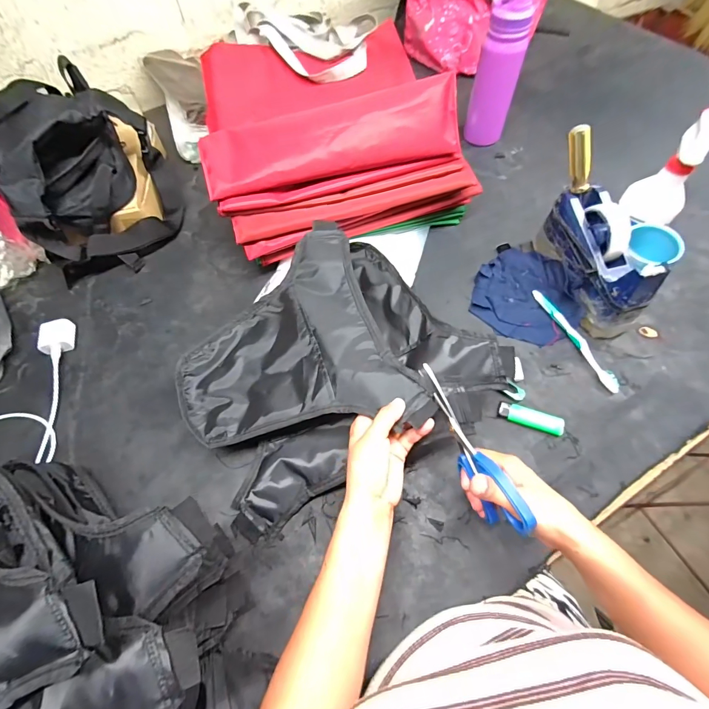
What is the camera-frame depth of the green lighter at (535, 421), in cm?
46.9
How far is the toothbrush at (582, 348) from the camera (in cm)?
51.7
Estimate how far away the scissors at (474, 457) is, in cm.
36.9
